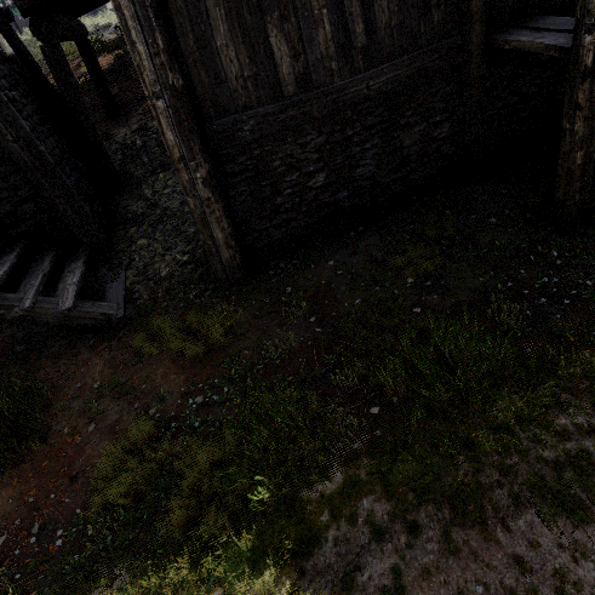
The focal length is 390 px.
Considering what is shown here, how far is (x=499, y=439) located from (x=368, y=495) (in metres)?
1.36

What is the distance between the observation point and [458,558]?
3193mm

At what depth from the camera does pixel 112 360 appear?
21.3 feet

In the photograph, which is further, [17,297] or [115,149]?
[115,149]

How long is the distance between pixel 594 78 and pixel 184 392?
21.9 ft

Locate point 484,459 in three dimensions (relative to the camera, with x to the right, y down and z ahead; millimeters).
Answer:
(1741, 1496, 3652)

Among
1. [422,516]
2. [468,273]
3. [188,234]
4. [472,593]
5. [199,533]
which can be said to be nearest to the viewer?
[472,593]

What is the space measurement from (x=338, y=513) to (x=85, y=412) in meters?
4.01

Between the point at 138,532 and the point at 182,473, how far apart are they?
0.66 metres

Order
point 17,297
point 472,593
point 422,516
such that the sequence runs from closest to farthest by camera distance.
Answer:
1. point 472,593
2. point 422,516
3. point 17,297

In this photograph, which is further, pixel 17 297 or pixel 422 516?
pixel 17 297

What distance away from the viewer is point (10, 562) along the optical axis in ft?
14.7

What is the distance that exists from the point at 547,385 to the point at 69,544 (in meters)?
5.23

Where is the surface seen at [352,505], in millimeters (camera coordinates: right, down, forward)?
(518, 1932, 3752)

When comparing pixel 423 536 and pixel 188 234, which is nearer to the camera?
pixel 423 536

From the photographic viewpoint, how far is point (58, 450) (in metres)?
5.43

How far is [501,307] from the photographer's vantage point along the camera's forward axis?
4.95m

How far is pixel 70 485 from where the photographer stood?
4989mm

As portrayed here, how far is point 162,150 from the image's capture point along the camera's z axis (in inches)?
437

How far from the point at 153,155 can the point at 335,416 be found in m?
9.53

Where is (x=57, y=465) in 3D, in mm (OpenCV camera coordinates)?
(-3066, 2135, 5268)

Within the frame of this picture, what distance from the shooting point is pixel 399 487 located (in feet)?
12.2

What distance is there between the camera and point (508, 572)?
3038mm
